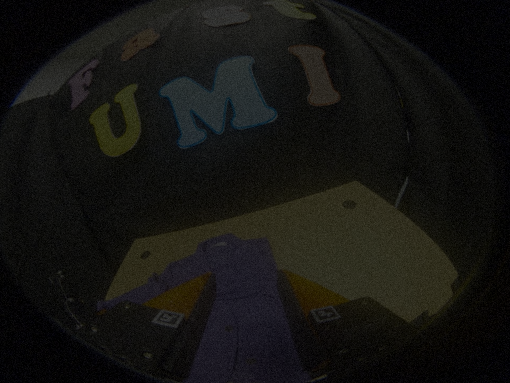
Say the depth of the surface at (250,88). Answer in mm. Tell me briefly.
Looks like 466 mm.
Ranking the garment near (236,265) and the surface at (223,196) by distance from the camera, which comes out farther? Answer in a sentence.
That's the surface at (223,196).
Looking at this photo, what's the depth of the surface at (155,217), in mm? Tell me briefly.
Maybe 658 mm.
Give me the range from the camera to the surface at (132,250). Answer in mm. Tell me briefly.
Somewhere near 595 mm.
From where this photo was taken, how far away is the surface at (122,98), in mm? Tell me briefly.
427 mm, roughly.
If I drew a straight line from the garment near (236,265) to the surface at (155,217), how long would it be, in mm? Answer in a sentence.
The distance is about 458 mm.
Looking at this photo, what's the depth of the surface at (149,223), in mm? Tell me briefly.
Maybe 670 mm.
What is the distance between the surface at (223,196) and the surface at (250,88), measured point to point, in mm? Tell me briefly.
456 mm
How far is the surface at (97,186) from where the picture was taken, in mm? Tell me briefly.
557 mm.
